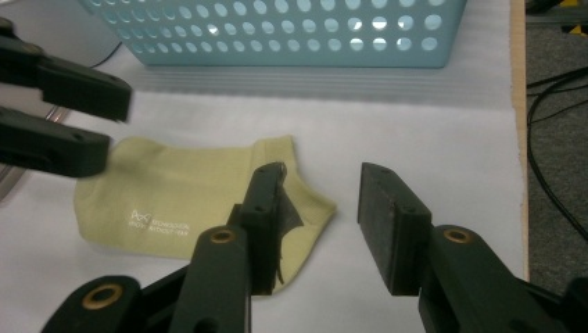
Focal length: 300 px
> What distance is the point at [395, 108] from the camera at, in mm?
Close to 194 mm.
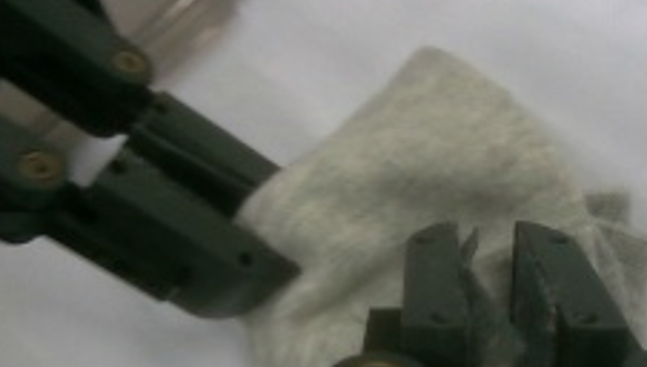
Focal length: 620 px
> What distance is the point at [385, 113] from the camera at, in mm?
Close to 110 mm.
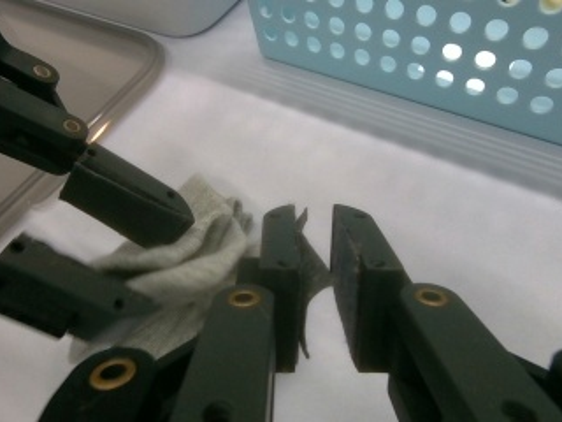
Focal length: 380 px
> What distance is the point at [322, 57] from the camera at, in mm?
Close to 223 mm.
